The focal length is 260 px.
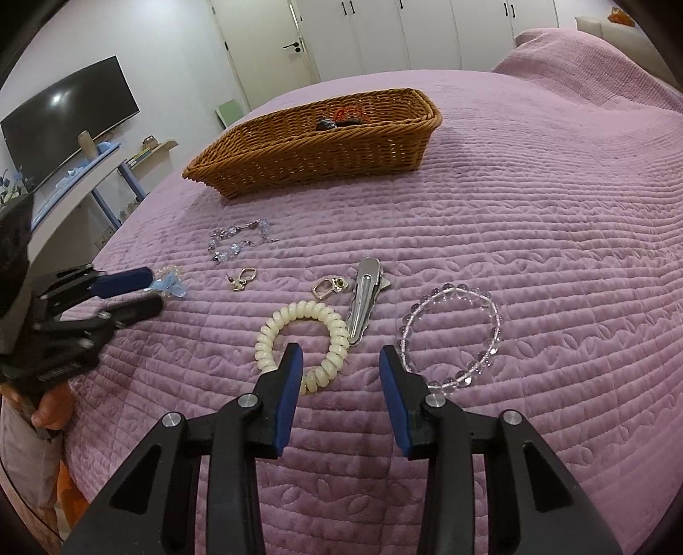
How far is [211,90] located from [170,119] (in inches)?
25.68

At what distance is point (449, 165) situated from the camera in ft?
0.786

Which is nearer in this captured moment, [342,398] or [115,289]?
[342,398]

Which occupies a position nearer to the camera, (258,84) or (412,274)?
(412,274)

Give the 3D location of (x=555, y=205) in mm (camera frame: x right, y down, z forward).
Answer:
(195, -71, 171)

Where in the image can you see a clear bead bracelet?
(448, 337)

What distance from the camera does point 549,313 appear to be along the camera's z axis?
0.116 meters

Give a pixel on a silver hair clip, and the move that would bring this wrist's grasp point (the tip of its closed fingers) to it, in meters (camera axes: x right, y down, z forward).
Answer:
(363, 299), offset (0.012, -0.028, 0.023)

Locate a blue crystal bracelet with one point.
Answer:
(239, 241)

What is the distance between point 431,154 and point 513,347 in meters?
0.237

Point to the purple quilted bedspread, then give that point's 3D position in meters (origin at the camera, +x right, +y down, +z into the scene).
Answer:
(534,214), at (0.161, -0.058, 0.169)

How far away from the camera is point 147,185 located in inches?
53.78

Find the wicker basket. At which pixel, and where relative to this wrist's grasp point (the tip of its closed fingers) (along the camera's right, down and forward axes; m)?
[316, 150], offset (-0.023, -0.158, 0.086)

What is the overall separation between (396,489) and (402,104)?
1.307 feet

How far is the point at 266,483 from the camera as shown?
9.5 centimetres

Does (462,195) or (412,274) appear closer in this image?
(412,274)

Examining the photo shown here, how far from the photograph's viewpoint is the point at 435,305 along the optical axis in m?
0.141

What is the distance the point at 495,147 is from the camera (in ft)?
0.830

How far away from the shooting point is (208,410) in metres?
0.125

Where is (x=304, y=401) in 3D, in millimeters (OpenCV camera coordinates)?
(-18, 58, 121)

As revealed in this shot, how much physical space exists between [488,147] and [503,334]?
0.858 ft

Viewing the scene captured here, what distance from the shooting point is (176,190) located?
0.413m

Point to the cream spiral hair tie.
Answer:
(302, 342)
